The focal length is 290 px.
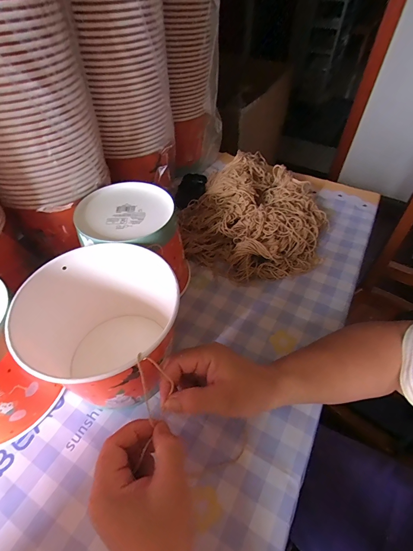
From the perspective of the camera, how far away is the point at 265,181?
0.599 m

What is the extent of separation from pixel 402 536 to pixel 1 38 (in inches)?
27.83

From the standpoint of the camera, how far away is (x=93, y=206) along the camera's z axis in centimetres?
40.0

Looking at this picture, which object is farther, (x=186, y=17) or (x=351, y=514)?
(x=186, y=17)

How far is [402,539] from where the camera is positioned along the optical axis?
368mm

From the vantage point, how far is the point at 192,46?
1.751 ft

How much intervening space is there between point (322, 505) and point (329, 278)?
0.331m

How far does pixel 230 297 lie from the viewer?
463mm

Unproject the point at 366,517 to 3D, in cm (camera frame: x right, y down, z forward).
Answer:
(21.5, 32.3, 39.2)

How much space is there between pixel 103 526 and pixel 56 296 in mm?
223

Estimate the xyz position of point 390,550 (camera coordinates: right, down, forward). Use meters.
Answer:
(0.230, 0.345, 0.367)

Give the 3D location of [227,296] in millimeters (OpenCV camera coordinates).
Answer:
(34, 33, 464)

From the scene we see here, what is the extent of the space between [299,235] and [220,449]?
0.340m

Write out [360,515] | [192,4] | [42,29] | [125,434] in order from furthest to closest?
[192,4]
[360,515]
[42,29]
[125,434]

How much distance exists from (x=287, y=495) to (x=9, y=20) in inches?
20.63

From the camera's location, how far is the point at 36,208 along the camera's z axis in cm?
39.2

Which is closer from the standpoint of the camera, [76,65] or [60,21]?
[60,21]

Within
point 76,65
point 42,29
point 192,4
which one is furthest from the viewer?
point 192,4

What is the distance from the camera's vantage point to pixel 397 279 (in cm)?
82.5

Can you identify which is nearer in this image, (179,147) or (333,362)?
(333,362)

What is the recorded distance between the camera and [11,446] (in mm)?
324

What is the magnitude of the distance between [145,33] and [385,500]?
2.290 feet

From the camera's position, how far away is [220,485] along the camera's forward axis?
0.301 metres
